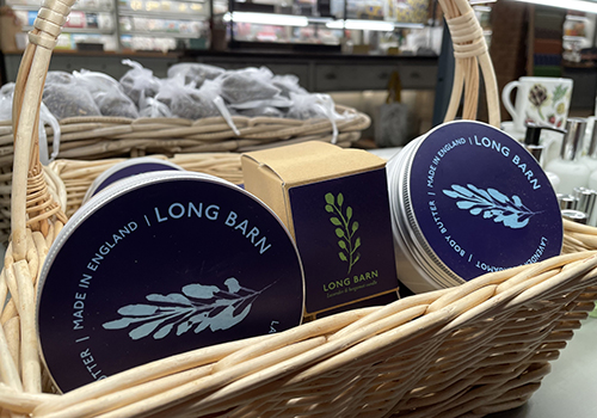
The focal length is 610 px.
Report the longest visible dimension of the kraft paper box at pixel (330, 217). Use inches. Answer in a sentence. The span of the kraft paper box at pixel (330, 217) along its longest direction is 2.8 inches.
Give the depth of the kraft paper box at pixel (330, 217) relative to the camera. Use inches. Answer in a sentence. Measured from the camera, the kraft paper box at pixel (330, 217) is 9.5 inches away.
Give me the depth of the round tub with navy lid at pixel (164, 276). Use inches. Answer in a sentence. From where the picture was taken, the round tub with navy lid at pixel (164, 276) is about 8.2 inches away.
Measure the straight-line distance from the kraft paper box at pixel (330, 217) to the round tub with navy lid at pixel (164, 276). Use inches. Answer in a sentence. Measured in 3D, the distance from the kraft paper box at pixel (330, 217) to the round tub with navy lid at pixel (164, 276) is 2.8 inches.
